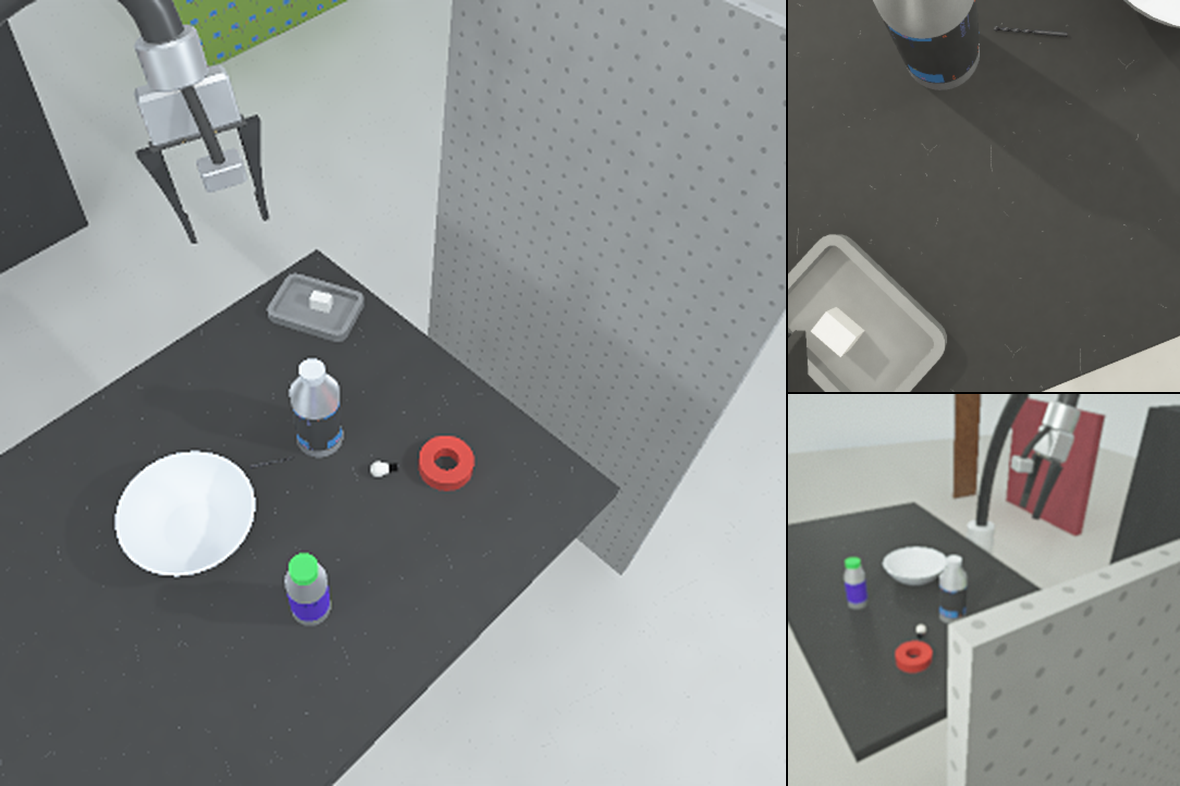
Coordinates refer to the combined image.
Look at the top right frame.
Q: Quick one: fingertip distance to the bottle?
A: ~202 millimeters
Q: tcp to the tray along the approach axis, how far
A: ~220 millimeters
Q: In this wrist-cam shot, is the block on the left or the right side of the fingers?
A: Left
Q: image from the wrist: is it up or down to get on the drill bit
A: Up
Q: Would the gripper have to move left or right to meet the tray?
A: Left
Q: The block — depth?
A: ~298 millimeters
